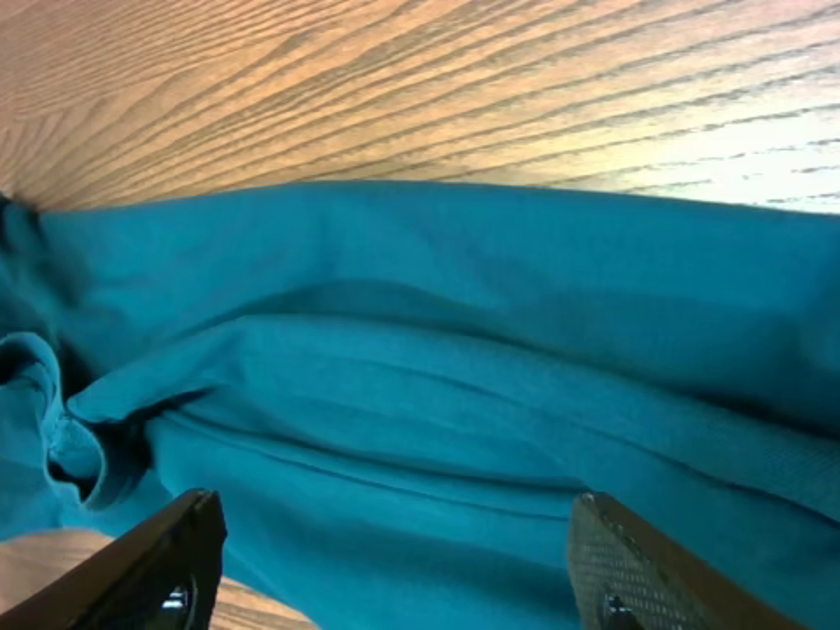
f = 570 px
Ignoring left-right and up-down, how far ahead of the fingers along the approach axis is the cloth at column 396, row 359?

The cloth at column 396, row 359: 5.3 inches.

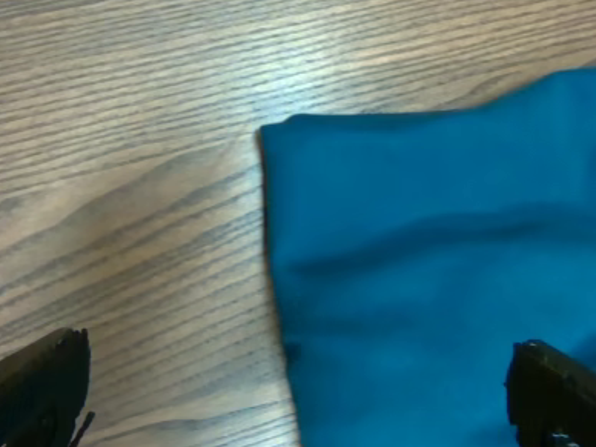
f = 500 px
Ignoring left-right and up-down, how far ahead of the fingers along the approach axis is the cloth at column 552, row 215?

The cloth at column 552, row 215: 5.8 inches.

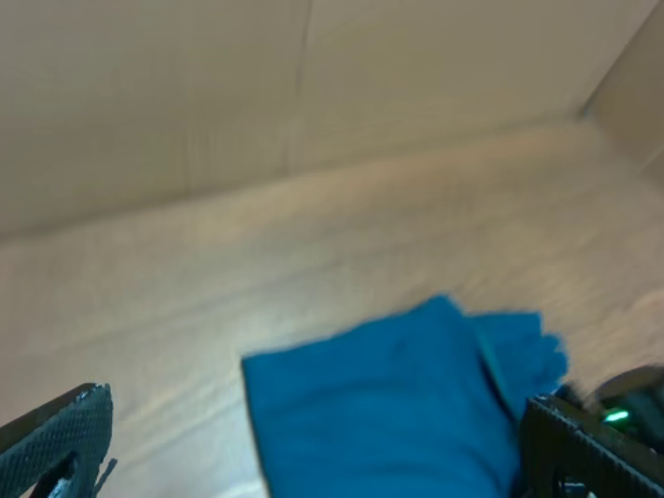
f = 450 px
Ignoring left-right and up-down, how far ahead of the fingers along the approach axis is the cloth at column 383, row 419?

The cloth at column 383, row 419: 11.2 inches.

